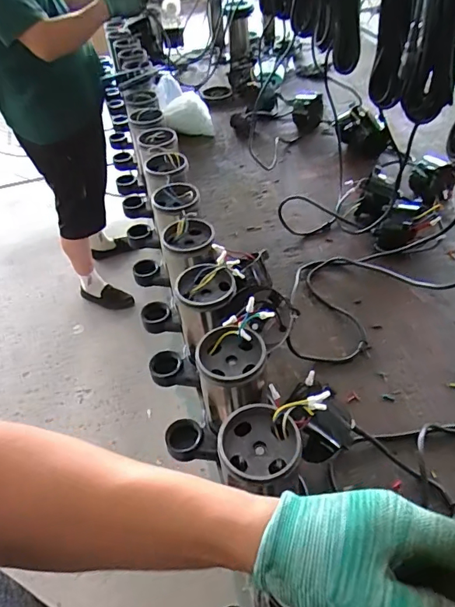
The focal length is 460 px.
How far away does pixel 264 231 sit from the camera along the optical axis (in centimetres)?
106.3

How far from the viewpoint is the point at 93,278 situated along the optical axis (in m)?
1.987

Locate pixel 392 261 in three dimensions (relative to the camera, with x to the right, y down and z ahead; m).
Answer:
(0.332, -0.084, 0.919)

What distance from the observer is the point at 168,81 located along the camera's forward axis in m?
1.468

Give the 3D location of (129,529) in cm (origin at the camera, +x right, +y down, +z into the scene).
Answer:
(-6.4, 14.7, 29.9)

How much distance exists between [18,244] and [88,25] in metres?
1.315

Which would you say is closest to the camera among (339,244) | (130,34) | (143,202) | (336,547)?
(336,547)

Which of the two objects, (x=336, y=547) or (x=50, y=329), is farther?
(x=50, y=329)

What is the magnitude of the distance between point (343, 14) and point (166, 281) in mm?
635

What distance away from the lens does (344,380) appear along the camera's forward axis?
0.763 m

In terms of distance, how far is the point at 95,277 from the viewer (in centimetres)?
198.3

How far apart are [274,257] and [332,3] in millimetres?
492

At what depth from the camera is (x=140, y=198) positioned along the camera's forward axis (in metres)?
1.151

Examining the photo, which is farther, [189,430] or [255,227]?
[255,227]

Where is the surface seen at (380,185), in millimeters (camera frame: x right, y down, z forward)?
(342, -265, 1024)

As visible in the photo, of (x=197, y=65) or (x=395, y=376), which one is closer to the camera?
(x=395, y=376)

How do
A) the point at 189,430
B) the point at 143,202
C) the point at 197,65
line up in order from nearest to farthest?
the point at 189,430 → the point at 143,202 → the point at 197,65

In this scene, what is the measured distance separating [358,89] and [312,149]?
222 mm

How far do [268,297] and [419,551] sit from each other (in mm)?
449

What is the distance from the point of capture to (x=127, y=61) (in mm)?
1499

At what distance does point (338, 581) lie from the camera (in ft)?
0.819

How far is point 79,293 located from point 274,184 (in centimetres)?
118.1

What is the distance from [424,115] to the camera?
0.745 m
